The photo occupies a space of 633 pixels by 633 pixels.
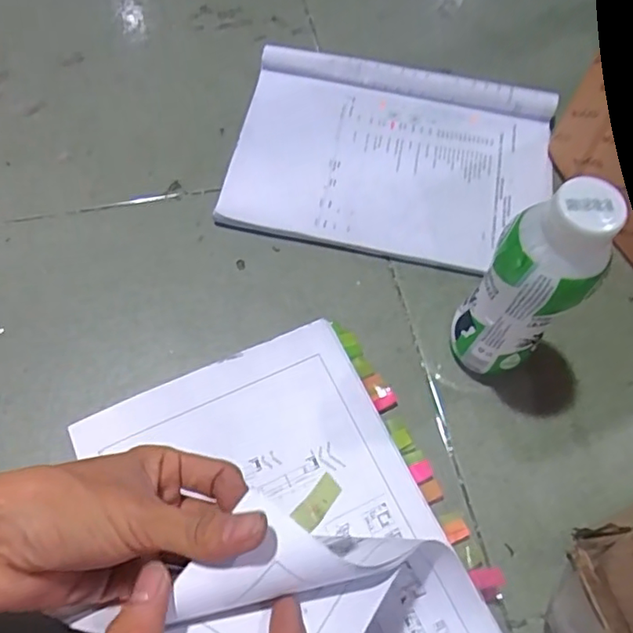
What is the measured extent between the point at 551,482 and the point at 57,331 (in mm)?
405

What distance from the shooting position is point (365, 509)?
1.377 ft

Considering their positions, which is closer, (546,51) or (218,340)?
(218,340)

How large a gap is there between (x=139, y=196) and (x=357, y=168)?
0.670 feet

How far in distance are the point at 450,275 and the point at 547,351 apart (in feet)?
0.336

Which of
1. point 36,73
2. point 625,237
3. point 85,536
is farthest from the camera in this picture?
point 36,73

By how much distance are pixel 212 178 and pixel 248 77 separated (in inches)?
5.19

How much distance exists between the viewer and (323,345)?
1.547ft

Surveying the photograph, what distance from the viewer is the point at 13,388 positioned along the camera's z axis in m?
0.464

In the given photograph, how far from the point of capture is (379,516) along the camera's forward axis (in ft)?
1.369

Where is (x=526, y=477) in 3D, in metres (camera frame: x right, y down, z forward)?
(0.158, 0.121, 0.445)

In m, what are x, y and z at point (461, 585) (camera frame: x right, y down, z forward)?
(0.095, 0.176, 0.389)

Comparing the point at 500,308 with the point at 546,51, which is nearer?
the point at 500,308

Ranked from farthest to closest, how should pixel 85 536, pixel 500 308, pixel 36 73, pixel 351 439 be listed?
pixel 36 73
pixel 351 439
pixel 500 308
pixel 85 536

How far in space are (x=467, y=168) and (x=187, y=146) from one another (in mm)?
267

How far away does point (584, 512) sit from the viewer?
0.433 meters

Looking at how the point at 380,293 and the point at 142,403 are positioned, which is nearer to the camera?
the point at 142,403

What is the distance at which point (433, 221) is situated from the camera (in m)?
0.538

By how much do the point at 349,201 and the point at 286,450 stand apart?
237mm

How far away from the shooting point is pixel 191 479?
1.000ft

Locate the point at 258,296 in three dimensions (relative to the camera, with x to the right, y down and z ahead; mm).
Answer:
(-50, -17, 504)

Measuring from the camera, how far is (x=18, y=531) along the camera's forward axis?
24.5 cm

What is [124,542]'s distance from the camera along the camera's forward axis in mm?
255
